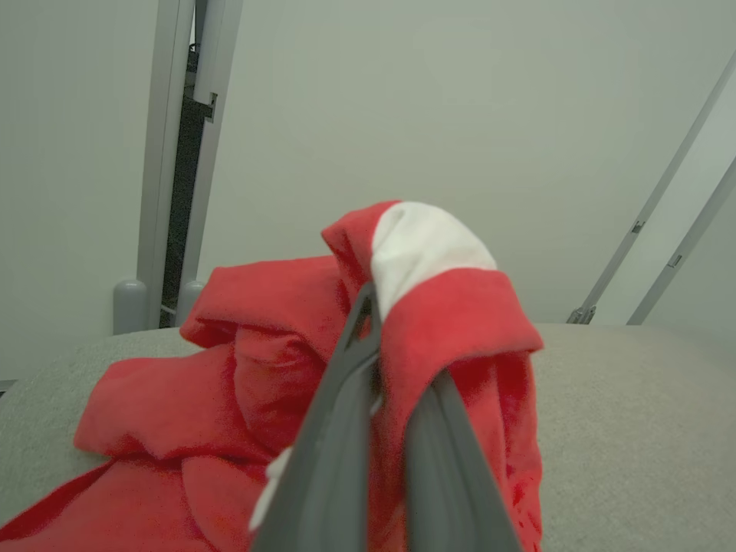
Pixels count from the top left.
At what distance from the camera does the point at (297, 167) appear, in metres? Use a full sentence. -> The point at (297, 167) has a depth from the camera of 0.513 metres.
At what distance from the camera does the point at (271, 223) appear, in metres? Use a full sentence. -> The point at (271, 223) has a depth from the camera of 0.537 metres.
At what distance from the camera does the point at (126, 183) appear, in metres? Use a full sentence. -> The point at (126, 183) has a depth from the camera of 0.439 metres.
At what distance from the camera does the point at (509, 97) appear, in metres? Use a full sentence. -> The point at (509, 97) has a depth from the camera of 0.598 metres.
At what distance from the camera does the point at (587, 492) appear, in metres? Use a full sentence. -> The point at (587, 492) has a depth from the camera of 0.269 metres.
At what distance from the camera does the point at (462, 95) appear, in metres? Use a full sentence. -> The point at (462, 95) has a depth from the camera of 0.560 metres.
